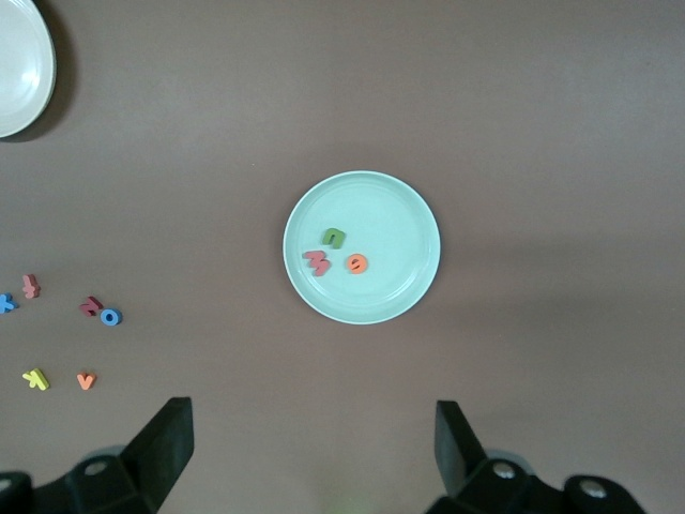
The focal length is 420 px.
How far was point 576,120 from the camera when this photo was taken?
1.646 feet

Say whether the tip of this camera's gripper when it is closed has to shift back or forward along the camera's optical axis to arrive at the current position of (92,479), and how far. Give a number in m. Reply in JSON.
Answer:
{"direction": "back", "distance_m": 0.063}

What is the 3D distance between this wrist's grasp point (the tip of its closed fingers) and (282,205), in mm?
406

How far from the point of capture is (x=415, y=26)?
0.49 metres

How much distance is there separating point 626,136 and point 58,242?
0.76m

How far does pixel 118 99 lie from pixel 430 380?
0.56m

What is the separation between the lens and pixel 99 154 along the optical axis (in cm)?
53.8

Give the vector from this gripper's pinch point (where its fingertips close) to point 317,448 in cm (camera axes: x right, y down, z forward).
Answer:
(-3.1, 22.5, 45.5)

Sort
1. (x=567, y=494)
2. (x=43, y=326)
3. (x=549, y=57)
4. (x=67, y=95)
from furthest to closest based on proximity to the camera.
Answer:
(x=43, y=326) → (x=67, y=95) → (x=549, y=57) → (x=567, y=494)

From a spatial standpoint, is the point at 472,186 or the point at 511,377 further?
the point at 511,377

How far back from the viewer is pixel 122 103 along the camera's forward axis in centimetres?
52.3

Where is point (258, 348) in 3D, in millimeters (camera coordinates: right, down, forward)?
(-123, 128, 589)

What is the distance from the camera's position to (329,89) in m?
0.51

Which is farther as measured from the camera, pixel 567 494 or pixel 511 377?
pixel 511 377

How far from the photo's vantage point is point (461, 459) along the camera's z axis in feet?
0.38

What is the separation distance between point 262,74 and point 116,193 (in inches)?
9.87

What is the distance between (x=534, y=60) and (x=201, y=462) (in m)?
0.72

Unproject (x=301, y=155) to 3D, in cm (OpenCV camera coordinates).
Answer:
(-5.6, -13.1, 52.7)

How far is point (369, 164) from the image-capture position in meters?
0.53

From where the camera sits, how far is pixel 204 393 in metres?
0.61

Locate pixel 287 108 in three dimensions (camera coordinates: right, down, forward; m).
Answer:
(-0.072, -0.187, 0.514)

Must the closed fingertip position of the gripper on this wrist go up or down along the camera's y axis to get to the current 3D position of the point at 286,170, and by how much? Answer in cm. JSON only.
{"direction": "up", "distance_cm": 17.3}

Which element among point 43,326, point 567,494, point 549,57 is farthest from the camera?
point 43,326

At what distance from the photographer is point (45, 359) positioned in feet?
2.00

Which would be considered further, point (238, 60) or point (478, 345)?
point (478, 345)

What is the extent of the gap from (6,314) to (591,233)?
819 mm

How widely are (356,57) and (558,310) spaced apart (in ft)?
1.37
